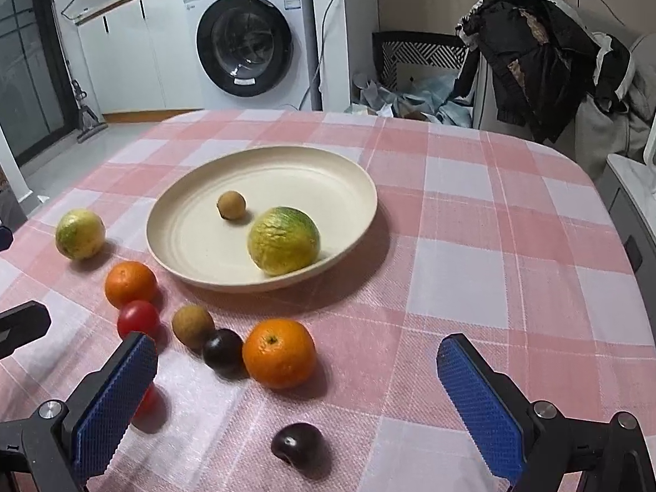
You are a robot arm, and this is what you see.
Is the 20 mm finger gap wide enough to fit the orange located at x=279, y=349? no
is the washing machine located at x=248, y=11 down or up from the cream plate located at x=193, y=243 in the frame up
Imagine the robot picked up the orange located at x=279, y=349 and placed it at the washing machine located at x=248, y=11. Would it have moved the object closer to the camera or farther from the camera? farther
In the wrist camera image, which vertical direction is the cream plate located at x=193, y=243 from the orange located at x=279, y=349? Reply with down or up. up
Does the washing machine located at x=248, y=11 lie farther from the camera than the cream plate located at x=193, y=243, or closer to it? farther
